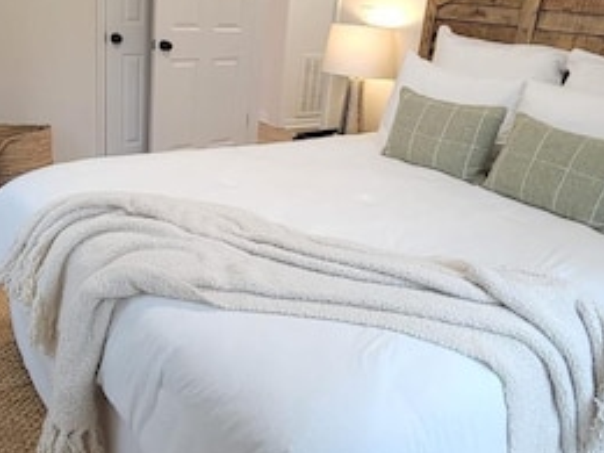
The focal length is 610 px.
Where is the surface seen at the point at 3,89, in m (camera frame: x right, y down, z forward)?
(-1.75, -0.81, 3.38)

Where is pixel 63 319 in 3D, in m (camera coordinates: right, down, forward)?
(-0.52, 0.19, 1.30)

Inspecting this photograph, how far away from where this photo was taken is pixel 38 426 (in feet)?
5.86

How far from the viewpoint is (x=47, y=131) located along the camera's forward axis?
3309 mm

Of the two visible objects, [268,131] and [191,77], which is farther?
[268,131]

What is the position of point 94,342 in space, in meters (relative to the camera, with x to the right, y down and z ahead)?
(-0.43, 0.23, 1.26)

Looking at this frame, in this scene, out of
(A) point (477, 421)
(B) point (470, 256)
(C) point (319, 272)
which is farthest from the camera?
(B) point (470, 256)

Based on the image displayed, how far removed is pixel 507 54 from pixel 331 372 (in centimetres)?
195

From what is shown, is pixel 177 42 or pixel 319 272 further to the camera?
pixel 177 42

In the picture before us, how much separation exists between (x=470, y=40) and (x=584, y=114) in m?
0.83

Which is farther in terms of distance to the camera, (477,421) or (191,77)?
(191,77)

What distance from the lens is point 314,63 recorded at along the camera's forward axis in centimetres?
565

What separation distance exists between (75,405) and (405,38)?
262cm

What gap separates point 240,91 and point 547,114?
2.47 metres

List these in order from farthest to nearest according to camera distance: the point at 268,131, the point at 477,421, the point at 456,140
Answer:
the point at 268,131, the point at 456,140, the point at 477,421

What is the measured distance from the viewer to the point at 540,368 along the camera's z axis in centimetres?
122

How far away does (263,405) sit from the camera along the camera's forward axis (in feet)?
3.23

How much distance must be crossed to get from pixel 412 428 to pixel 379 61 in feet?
8.24

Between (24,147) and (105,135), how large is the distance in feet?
2.34

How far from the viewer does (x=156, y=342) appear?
115 centimetres

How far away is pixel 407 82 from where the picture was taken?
2610mm

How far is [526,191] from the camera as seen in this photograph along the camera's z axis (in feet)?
6.67

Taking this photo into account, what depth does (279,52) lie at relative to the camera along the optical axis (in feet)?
18.2
